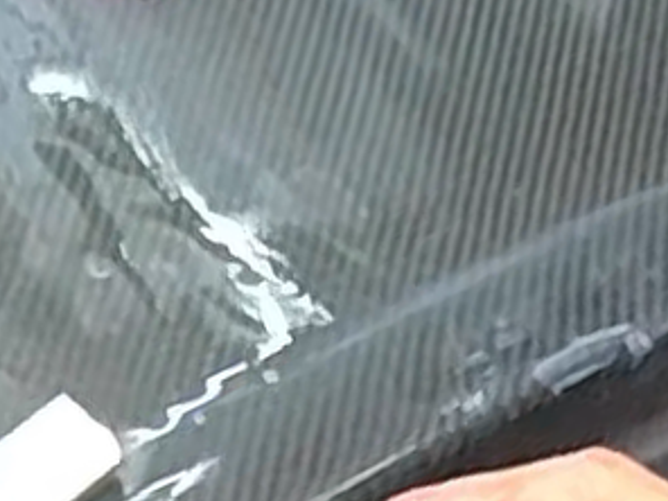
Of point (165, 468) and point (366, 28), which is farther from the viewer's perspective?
point (366, 28)

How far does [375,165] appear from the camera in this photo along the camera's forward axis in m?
0.564

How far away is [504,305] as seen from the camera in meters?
0.538

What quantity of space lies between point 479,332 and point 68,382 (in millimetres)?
144

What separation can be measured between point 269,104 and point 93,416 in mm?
147

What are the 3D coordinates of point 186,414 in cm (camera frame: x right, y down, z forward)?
(-5.0, 5.5, 50.0)

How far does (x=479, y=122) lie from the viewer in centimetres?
58.4

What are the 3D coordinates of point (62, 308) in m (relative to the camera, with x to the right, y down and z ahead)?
(-0.094, 0.020, 0.509)

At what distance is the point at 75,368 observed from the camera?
1.635ft

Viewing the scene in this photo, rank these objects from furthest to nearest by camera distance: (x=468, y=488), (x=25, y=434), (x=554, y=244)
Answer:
(x=554, y=244), (x=25, y=434), (x=468, y=488)

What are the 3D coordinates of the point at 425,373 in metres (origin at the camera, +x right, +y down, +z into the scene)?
(0.031, 0.042, 0.515)

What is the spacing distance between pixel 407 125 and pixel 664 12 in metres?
0.127

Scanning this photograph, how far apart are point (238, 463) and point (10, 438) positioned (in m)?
0.075

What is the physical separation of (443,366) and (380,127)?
0.343 feet

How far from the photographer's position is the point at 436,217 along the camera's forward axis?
1.826 feet

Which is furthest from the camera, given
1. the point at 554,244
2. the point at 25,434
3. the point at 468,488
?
the point at 554,244

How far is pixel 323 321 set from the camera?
0.528 m

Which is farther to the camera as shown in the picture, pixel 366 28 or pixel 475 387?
pixel 366 28

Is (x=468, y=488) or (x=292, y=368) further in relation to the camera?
(x=292, y=368)

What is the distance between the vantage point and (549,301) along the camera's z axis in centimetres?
54.1

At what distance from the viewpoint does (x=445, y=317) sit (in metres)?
0.532

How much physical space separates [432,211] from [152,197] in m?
0.103

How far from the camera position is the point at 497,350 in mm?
523
